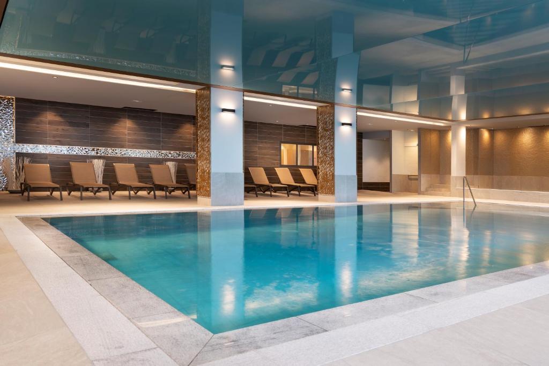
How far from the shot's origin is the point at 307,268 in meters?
4.03

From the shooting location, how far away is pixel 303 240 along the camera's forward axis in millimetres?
5516

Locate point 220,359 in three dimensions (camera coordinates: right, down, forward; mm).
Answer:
(-227, 737, 1826)

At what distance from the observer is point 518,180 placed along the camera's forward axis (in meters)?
15.7

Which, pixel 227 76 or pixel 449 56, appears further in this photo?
pixel 227 76

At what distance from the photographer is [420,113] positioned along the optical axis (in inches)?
569

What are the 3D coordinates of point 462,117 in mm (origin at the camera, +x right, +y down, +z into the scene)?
(6582, -2285, 15266)

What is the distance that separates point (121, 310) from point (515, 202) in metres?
13.4

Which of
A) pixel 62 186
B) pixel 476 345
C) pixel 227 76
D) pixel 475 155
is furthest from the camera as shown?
pixel 475 155

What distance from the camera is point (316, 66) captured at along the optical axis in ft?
25.4

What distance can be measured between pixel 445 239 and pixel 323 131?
700 centimetres

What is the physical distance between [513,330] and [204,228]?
4970mm

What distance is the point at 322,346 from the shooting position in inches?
75.1

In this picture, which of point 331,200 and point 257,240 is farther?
point 331,200

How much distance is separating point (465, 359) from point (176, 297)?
199 cm

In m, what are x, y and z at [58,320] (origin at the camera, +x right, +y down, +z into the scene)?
(-1.10, 0.70, 2.23)

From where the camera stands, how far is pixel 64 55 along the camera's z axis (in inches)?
300

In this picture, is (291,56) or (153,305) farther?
(291,56)

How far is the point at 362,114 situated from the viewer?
46.5 feet

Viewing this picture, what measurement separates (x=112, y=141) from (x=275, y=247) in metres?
10.5

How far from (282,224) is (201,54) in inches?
123

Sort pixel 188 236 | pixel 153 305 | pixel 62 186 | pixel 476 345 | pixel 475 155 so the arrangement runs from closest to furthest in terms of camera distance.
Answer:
pixel 476 345 → pixel 153 305 → pixel 188 236 → pixel 62 186 → pixel 475 155

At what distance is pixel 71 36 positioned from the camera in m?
6.35
